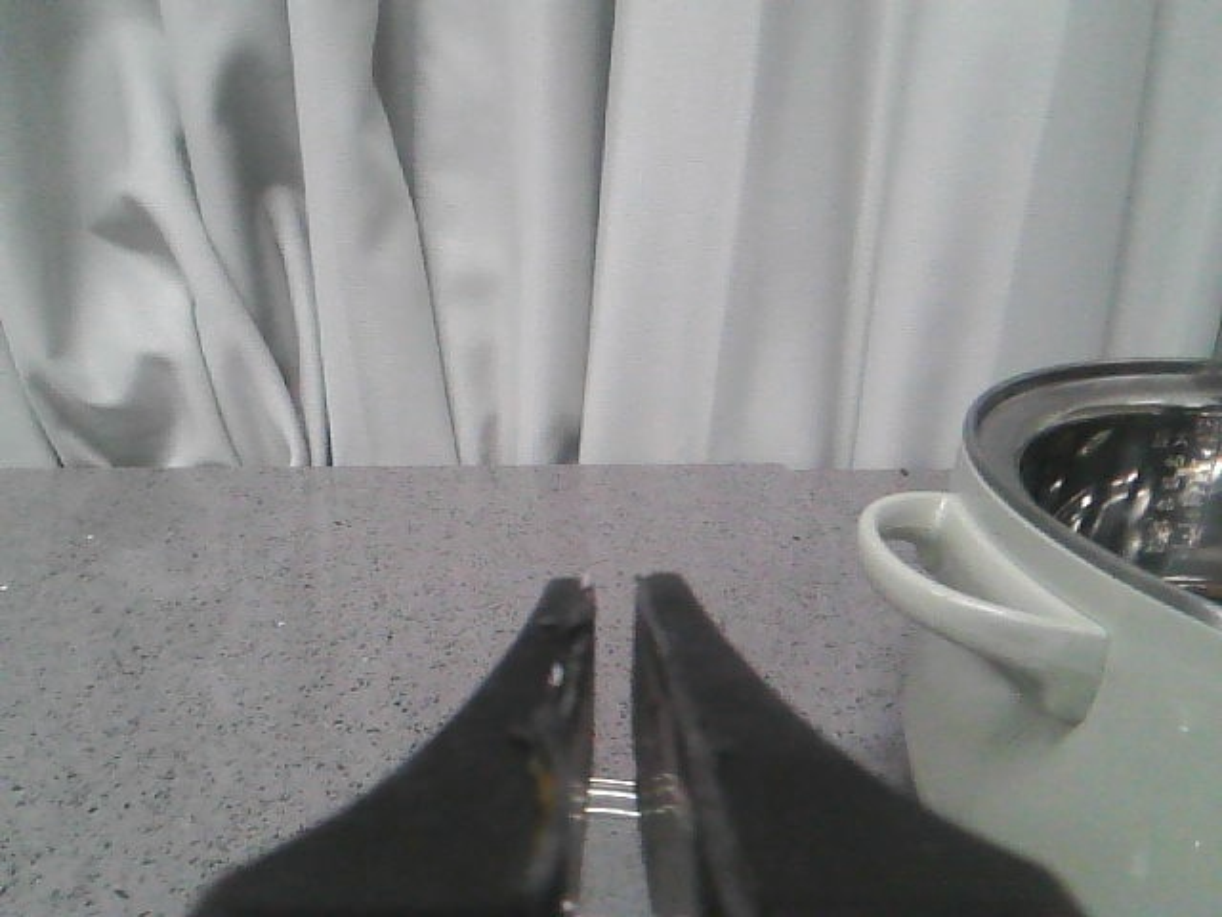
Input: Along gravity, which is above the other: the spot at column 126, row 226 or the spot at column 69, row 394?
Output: the spot at column 126, row 226
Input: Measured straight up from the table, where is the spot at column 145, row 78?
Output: approx. 22.0 cm
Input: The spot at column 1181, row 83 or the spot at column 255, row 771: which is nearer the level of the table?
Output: the spot at column 255, row 771
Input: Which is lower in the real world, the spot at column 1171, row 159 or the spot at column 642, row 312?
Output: the spot at column 642, row 312
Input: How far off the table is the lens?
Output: approx. 23.5 cm
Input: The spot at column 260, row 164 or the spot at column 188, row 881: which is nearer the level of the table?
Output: the spot at column 188, row 881
